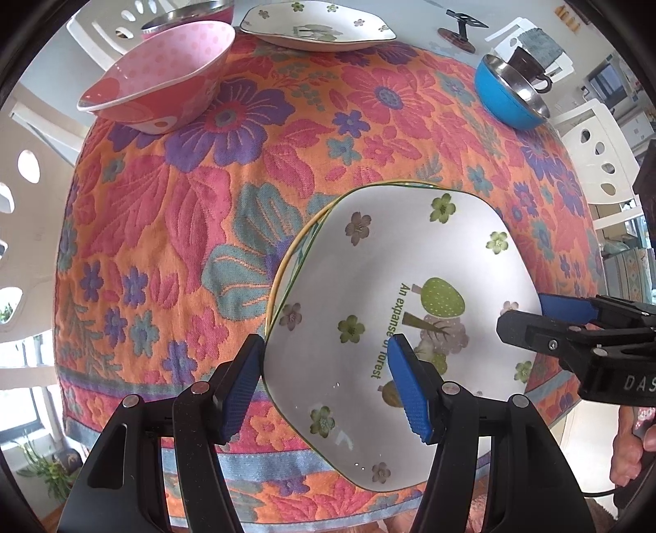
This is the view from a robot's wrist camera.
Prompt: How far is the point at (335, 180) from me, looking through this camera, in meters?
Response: 0.184m

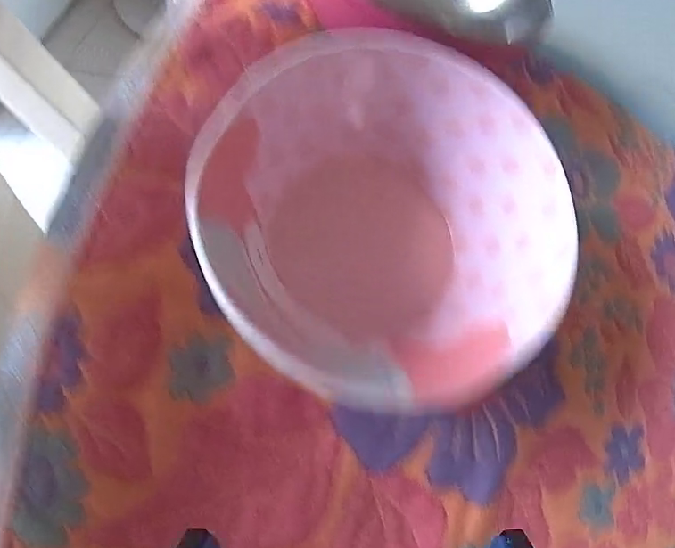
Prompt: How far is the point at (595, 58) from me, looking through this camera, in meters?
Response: 0.339m

